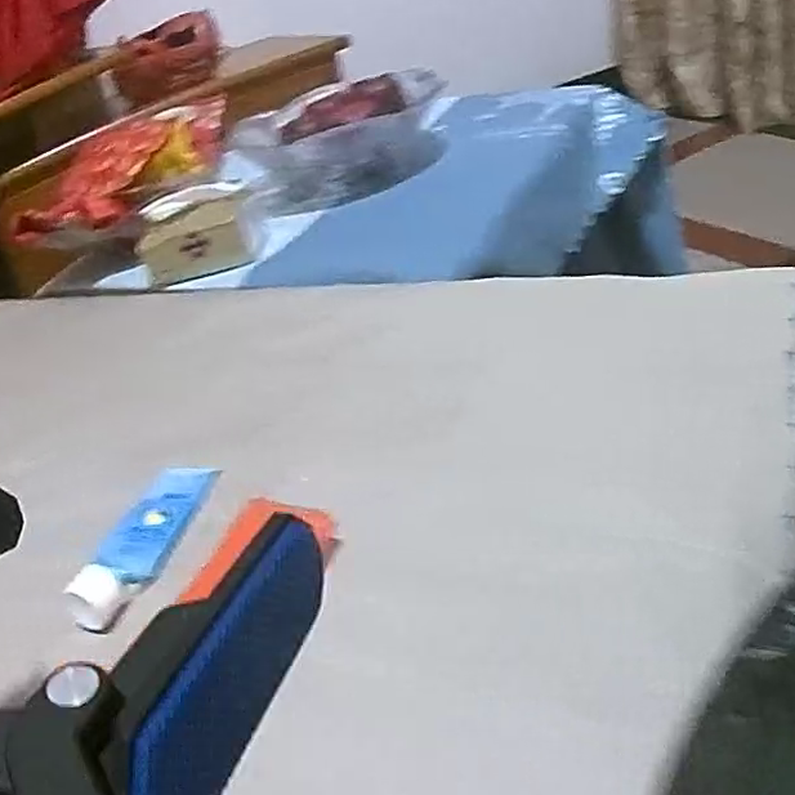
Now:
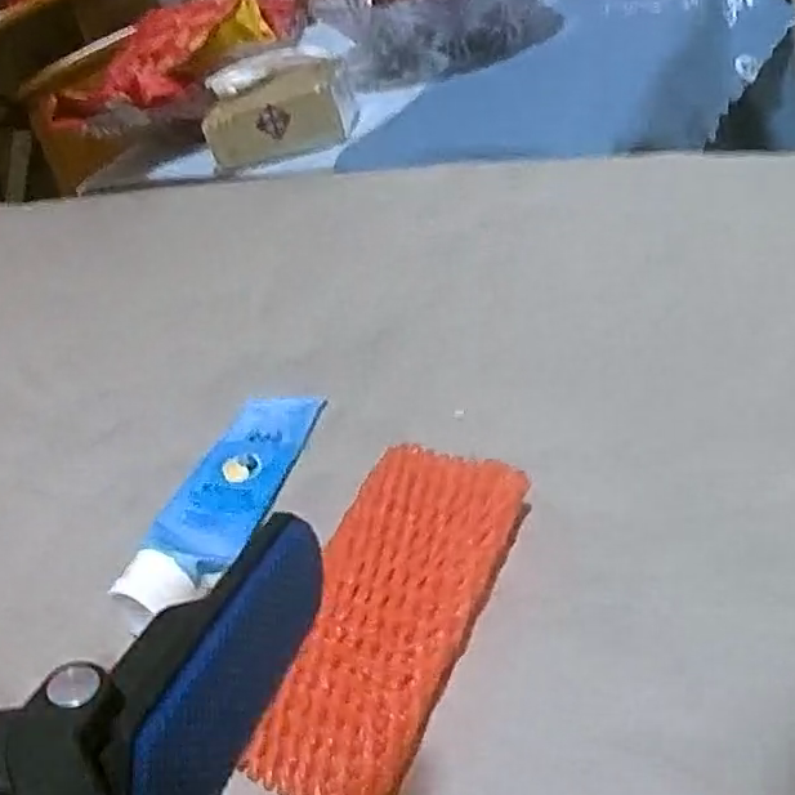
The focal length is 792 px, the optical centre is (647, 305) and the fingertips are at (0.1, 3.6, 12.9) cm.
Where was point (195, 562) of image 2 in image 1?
[129, 585]
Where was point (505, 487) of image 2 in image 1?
[322, 527]
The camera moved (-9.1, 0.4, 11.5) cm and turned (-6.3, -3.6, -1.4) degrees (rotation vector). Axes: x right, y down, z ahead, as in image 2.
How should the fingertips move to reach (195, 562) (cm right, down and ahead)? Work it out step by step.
In image 1: (129, 585)
Lens distortion: too large to triangulate
Estimated depth ≈ 24.6 cm
Right of the camera ≈ -16.7 cm
Down from the camera ≈ 9.5 cm
Offset = (right, down, depth) - fingertips = (-16.7, 9.5, 24.6) - (0.1, 3.6, 12.9) = (-16.8, 5.9, 11.7) cm
If I closed now, would that point be between the fingertips? no
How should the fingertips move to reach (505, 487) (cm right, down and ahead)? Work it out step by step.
In image 1: (322, 527)
Lens distortion: too large to triangulate
Estimated depth ≈ 25.1 cm
Right of the camera ≈ -4.6 cm
Down from the camera ≈ 5.9 cm
Offset = (right, down, depth) - fingertips = (-4.6, 5.9, 25.1) - (0.1, 3.6, 12.9) = (-4.7, 2.3, 12.2) cm
If I closed now, would that point be between the fingertips? no
